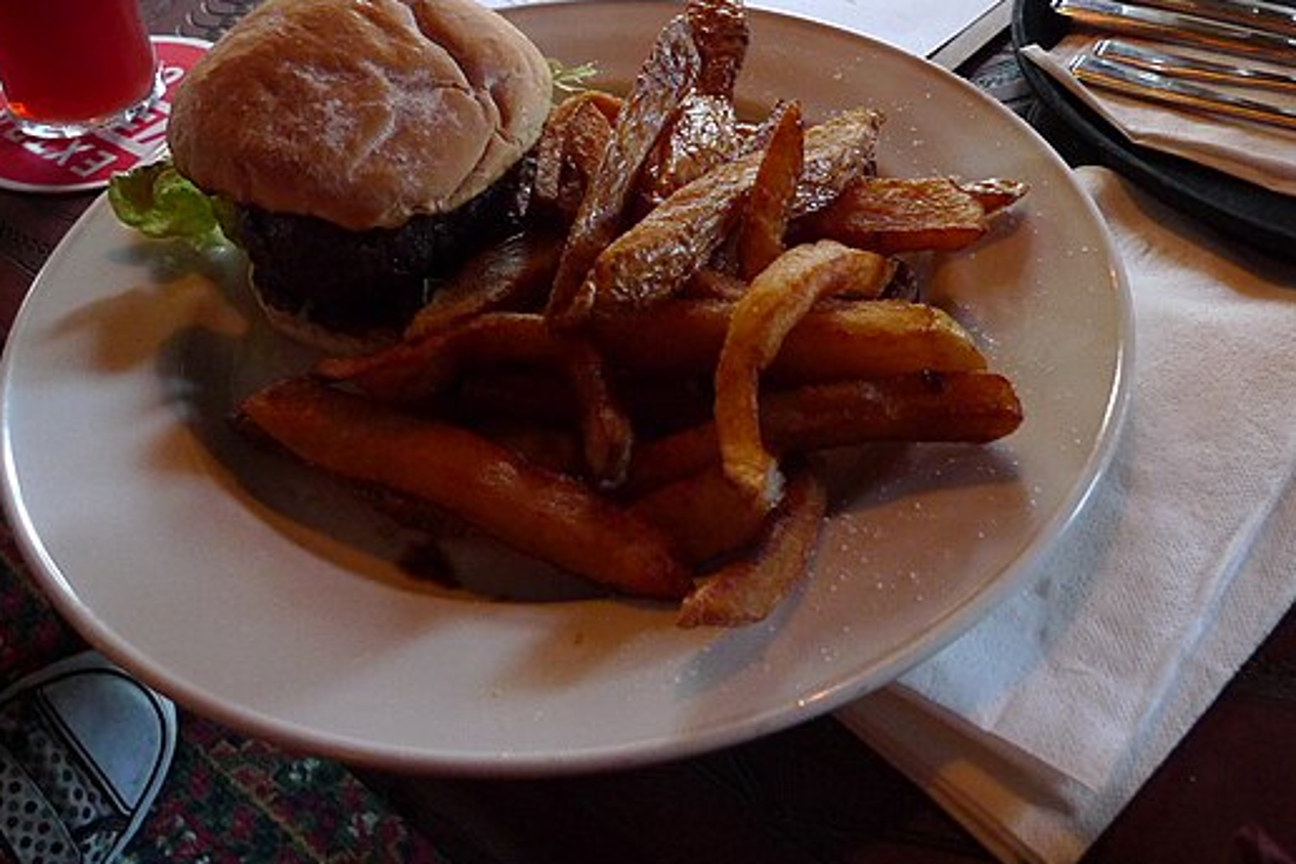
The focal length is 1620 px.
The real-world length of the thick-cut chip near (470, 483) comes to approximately 10.0 centimetres.
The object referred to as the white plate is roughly 23.4 centimetres long.
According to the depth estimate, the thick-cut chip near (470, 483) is 34.5 centimetres from the camera.
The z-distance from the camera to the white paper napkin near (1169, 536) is 34.9 centimetres.
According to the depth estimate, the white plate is 32.4 centimetres from the camera.
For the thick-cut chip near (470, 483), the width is 1.7 centimetres.
